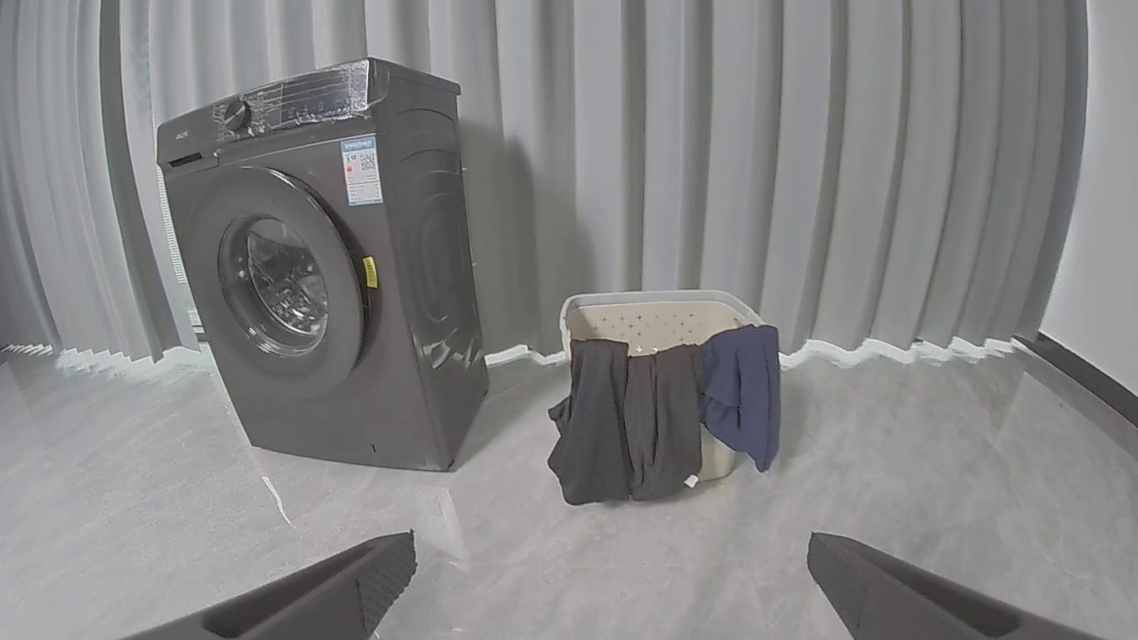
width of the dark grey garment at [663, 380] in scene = 131 mm.
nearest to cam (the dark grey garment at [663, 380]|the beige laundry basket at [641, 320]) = The dark grey garment.
